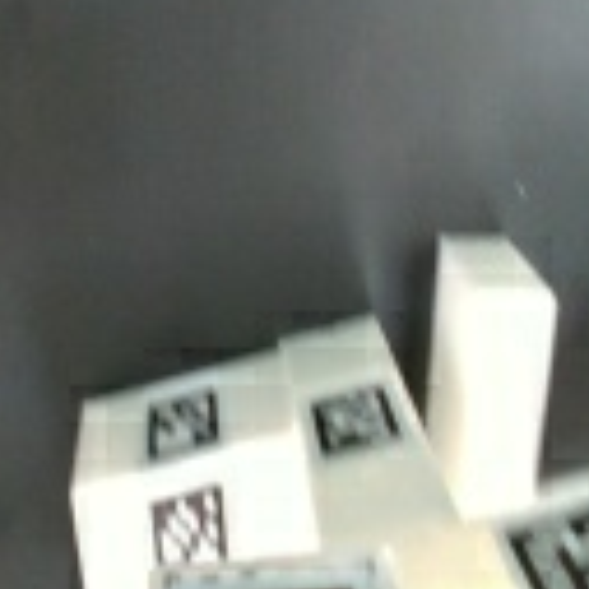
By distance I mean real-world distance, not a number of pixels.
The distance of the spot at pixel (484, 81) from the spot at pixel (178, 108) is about 3.5 inches.
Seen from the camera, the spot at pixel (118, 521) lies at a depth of 7.5 inches.
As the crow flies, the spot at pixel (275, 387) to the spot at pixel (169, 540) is 1.5 inches.
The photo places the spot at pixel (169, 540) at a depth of 7.6 inches.
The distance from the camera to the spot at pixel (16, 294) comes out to 8.2 inches.
